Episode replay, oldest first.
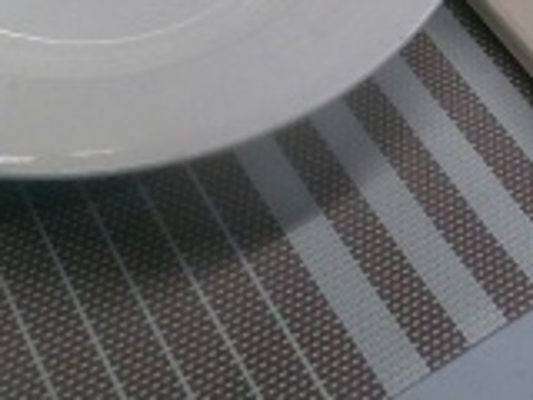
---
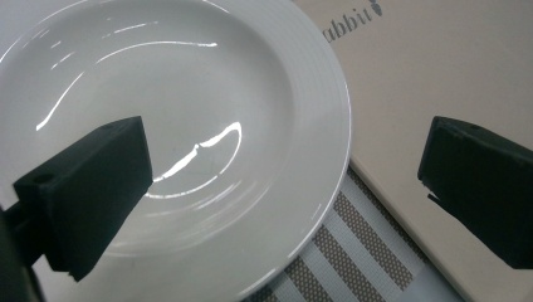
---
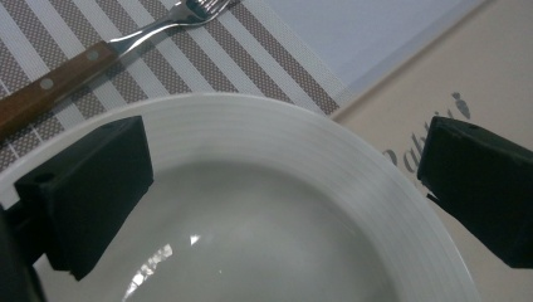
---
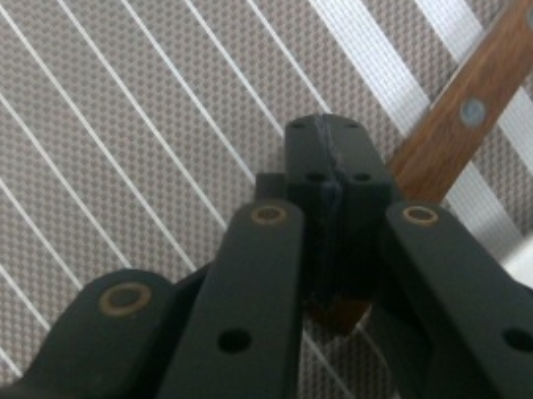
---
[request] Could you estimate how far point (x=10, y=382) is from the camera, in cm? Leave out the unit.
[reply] 11
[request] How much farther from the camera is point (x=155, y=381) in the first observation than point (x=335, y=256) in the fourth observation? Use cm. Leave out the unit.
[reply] 7
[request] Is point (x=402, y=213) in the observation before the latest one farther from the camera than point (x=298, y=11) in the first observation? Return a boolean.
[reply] false
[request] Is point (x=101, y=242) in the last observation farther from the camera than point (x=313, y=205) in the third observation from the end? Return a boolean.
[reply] false
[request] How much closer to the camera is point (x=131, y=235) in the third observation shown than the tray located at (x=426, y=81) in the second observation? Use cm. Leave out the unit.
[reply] 9
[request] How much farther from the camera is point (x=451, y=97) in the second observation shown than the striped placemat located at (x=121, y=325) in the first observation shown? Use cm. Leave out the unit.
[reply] 5
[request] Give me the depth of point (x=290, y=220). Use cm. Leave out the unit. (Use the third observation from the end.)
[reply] 12
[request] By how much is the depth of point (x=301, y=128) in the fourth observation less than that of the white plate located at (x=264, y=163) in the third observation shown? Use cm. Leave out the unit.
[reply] 3
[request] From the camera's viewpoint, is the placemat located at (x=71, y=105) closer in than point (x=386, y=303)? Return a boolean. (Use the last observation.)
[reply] false
